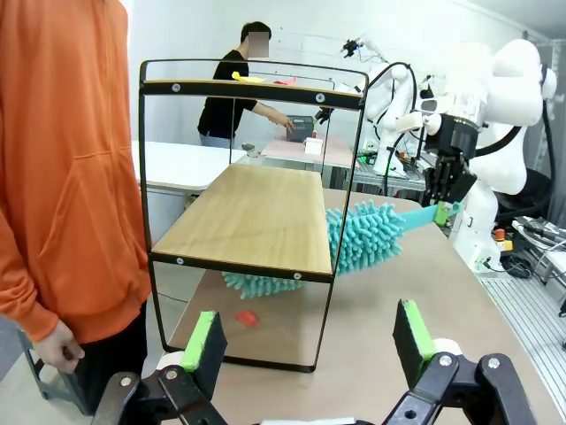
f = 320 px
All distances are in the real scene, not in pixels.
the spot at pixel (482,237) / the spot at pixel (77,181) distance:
107.0 cm
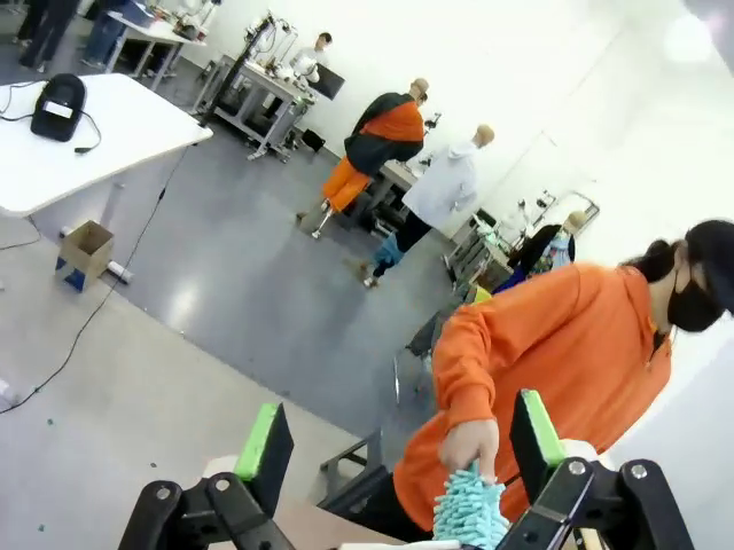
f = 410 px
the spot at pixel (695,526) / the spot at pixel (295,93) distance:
608.8 cm
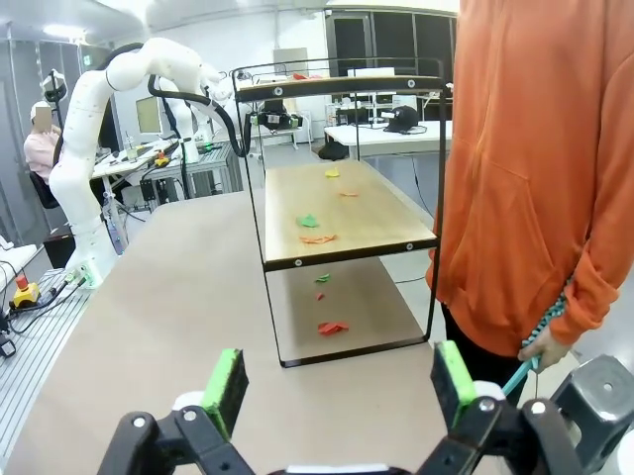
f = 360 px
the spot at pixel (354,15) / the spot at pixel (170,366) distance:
414.5 cm
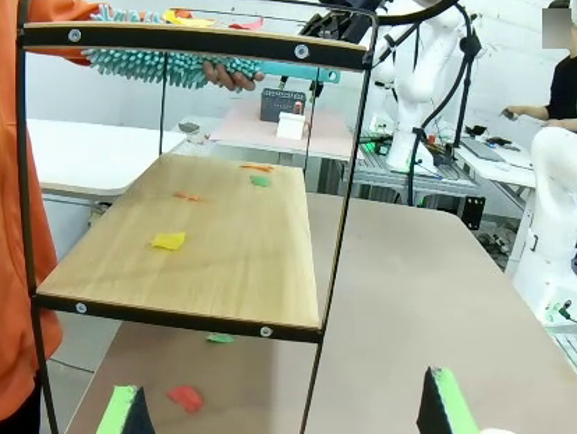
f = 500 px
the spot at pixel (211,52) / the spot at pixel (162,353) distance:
37.1 cm
